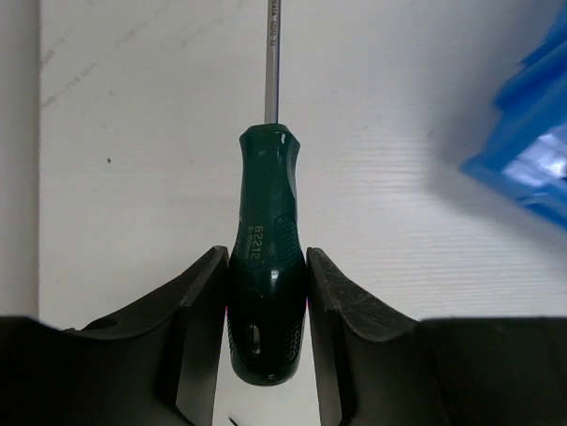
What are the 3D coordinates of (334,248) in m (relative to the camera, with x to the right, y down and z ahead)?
(0.037, 0.026, 0.266)

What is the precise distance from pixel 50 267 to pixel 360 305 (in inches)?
11.37

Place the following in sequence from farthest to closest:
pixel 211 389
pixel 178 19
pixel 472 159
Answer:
1. pixel 178 19
2. pixel 472 159
3. pixel 211 389

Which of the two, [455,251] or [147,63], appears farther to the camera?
[147,63]

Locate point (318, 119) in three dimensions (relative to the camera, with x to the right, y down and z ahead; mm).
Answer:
(26, -68, 268)

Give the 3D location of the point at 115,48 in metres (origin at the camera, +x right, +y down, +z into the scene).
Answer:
(-0.132, -0.129, 0.284)

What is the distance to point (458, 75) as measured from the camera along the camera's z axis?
25.9 centimetres

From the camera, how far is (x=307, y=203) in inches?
10.56

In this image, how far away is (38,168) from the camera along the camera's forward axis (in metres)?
0.29

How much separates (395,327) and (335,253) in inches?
7.75

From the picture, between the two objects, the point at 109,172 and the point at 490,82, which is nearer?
the point at 490,82

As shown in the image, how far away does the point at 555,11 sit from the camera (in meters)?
0.25

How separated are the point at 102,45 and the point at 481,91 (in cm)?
28.8

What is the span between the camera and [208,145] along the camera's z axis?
0.28 metres

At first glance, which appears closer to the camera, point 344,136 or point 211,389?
point 211,389

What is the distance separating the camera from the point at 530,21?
25.4 cm

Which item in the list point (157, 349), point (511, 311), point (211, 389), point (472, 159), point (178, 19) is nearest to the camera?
point (157, 349)

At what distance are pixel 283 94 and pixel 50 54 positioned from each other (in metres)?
0.19

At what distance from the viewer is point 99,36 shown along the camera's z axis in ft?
0.94

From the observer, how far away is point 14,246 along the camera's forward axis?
289 millimetres

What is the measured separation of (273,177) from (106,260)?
20.6cm

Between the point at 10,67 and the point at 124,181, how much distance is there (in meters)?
0.13

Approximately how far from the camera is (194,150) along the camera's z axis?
27.7 cm
